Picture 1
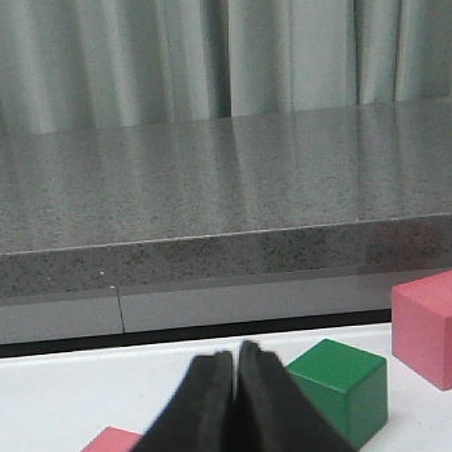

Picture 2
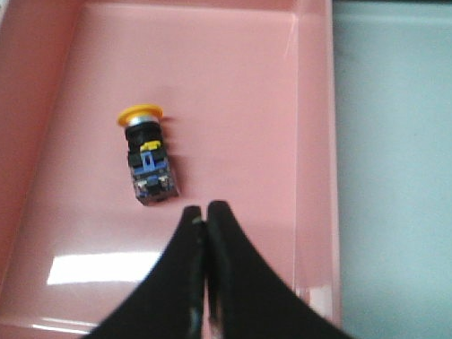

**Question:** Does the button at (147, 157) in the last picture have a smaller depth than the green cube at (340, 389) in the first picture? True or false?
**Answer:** true

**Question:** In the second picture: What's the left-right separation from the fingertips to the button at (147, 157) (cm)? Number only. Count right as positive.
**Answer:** -4.5

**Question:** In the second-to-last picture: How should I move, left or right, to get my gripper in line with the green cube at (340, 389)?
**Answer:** right

